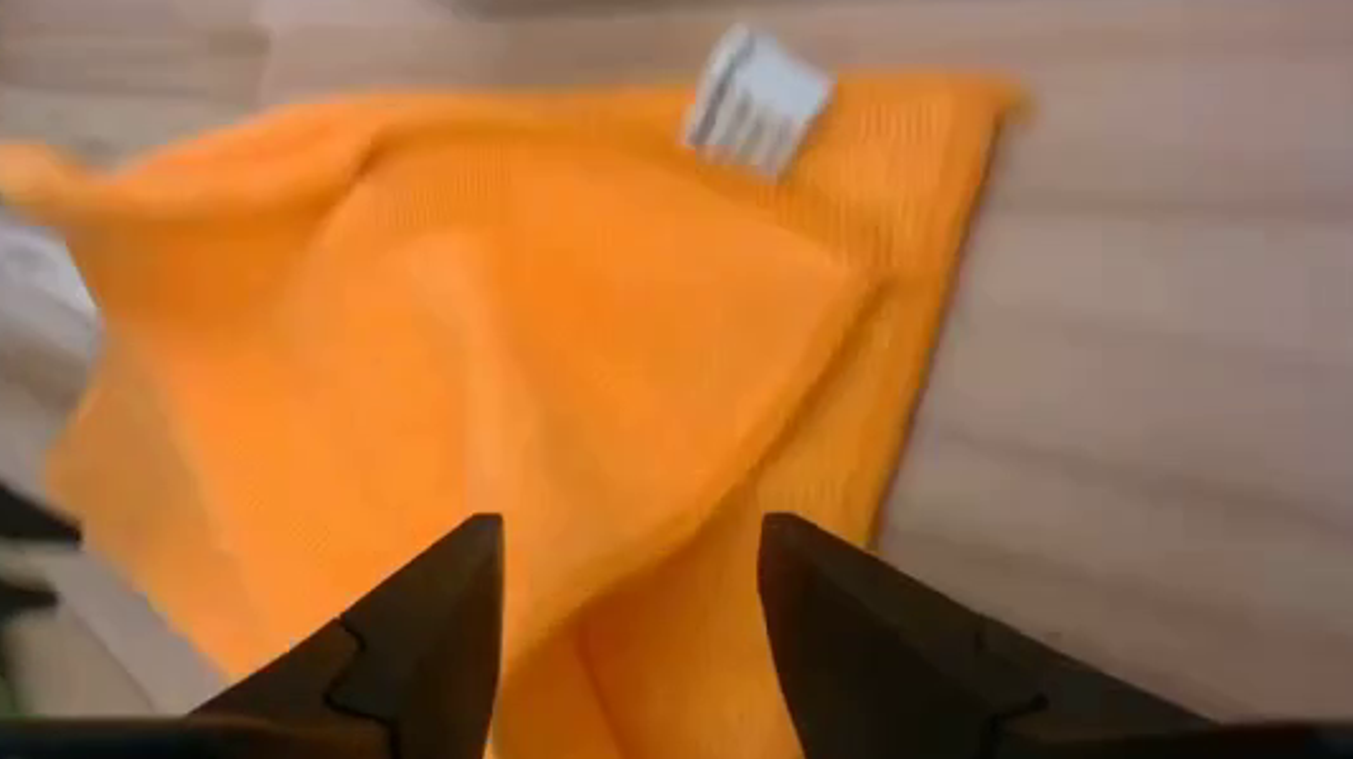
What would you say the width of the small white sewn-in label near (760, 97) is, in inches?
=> 0.9 inches.
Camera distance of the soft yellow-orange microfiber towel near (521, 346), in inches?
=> 6.9 inches.
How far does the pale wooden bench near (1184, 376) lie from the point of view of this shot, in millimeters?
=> 117 millimeters.
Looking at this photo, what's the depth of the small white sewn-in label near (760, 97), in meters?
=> 0.151 meters.
